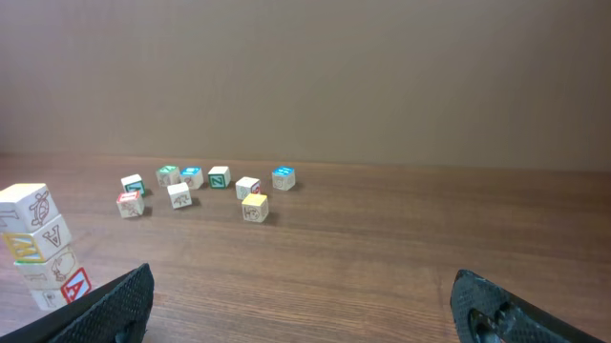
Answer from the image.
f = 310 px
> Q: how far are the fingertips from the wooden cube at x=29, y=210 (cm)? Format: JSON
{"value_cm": 27}
